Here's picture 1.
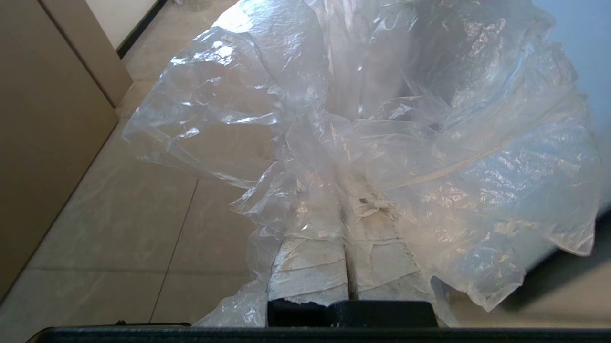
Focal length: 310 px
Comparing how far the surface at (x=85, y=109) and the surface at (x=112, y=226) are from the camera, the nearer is the surface at (x=112, y=226).
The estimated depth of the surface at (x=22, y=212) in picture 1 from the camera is 81.8 centimetres.
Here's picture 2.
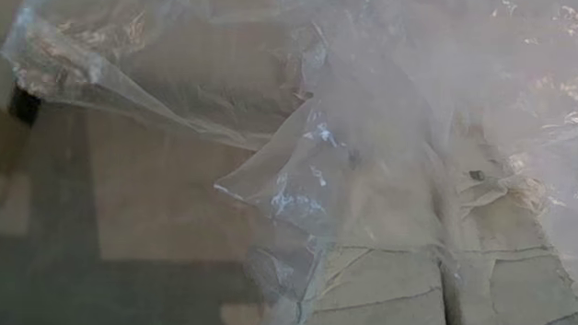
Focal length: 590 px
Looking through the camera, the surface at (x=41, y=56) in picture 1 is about 88.4 centimetres away.
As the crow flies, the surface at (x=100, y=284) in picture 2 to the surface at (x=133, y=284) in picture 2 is 4.0 centimetres.
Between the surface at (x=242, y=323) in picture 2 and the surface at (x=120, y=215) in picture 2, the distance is 20.9 centimetres.
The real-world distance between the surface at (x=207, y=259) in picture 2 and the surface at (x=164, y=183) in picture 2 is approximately 11.6 centimetres.
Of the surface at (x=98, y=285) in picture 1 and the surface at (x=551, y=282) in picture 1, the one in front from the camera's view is the surface at (x=551, y=282) in picture 1.
